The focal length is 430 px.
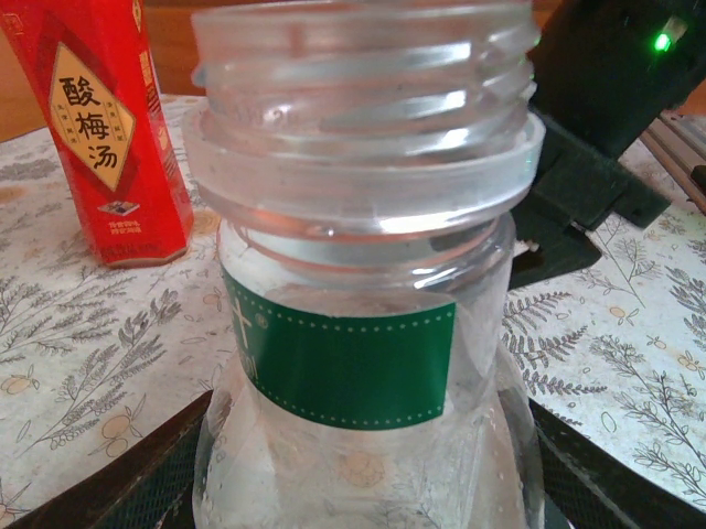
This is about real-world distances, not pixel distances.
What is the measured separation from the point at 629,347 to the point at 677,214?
0.615 feet

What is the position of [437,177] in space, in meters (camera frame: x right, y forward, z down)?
(0.013, 0.069, -0.014)

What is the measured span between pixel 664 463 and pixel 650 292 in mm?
122

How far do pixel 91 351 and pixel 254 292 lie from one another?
0.651 feet

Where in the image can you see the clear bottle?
(364,331)

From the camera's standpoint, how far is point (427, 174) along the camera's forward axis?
0.225 feet

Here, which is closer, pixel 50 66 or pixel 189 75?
pixel 50 66

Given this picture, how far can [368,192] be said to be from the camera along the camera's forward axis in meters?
0.068

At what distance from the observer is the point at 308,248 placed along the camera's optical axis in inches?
2.76

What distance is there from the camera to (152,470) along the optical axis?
0.064 m

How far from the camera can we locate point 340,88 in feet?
0.210

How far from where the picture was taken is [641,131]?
15.7cm

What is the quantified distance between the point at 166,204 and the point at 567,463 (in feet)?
0.856

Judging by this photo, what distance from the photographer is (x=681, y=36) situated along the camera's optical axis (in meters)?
0.137

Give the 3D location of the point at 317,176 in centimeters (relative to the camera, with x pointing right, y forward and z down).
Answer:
(-0.6, 6.7, -1.3)

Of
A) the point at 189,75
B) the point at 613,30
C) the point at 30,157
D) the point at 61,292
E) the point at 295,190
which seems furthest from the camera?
the point at 189,75

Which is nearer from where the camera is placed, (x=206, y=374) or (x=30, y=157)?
(x=206, y=374)

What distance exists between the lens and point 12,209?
0.351m
